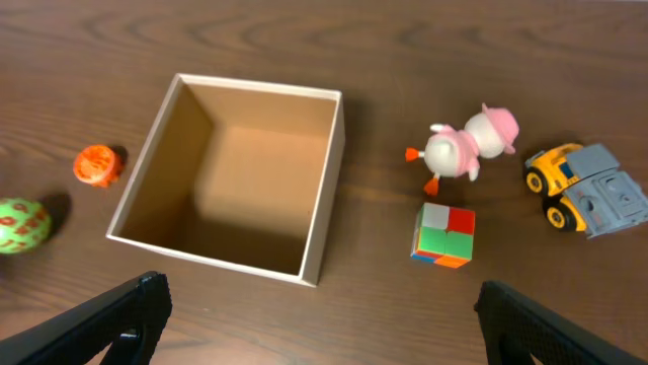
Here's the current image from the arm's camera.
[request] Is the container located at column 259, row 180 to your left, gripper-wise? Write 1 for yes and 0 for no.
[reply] 1
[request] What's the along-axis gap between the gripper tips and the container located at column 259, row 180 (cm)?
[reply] 30.4 centimeters.
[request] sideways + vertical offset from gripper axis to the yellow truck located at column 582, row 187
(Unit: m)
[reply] Aligning the claw with the yellow truck located at column 582, row 187 in the tool frame takes 0.249 meters to the right and 0.063 meters down.
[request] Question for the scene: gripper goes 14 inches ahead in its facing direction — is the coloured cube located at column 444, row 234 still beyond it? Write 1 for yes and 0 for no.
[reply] 0
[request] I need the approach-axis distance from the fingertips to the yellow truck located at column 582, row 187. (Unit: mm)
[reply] Something like 211 millimeters.
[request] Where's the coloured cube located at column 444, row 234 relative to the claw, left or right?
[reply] Right, judging by the image.
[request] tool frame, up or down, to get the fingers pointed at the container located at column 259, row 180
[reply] To aim directly at the container located at column 259, row 180, the end effector must shift, in its own frame, down.
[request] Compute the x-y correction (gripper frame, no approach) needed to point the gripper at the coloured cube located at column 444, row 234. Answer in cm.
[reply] It's 11.9 centimeters to the right and 10.8 centimeters down.
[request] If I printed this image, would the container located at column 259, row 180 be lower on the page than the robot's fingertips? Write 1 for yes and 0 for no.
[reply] 0.
